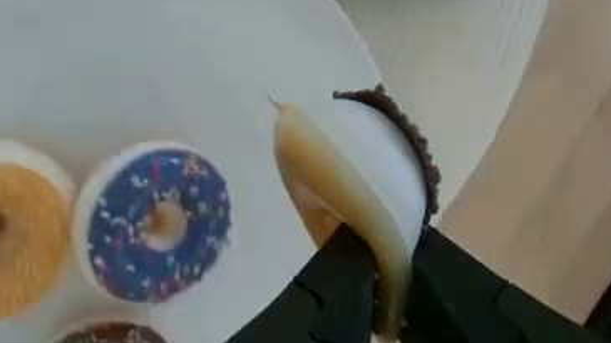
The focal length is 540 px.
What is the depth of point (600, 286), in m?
0.31
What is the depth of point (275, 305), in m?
0.07
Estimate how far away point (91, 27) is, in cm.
15.8
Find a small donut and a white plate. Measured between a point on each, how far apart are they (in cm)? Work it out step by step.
Small donut: at (153, 203), depth ≈ 15.4 cm
White plate: at (57, 10), depth ≈ 15.3 cm
Difference in the image plane ≈ 6.1 cm
Depth difference = 15.4 - 15.3 = 0.1 cm
Distance = √(difference in the image plane² + depth difference²) = √(6.1² + 0.1²) = 6.1 cm
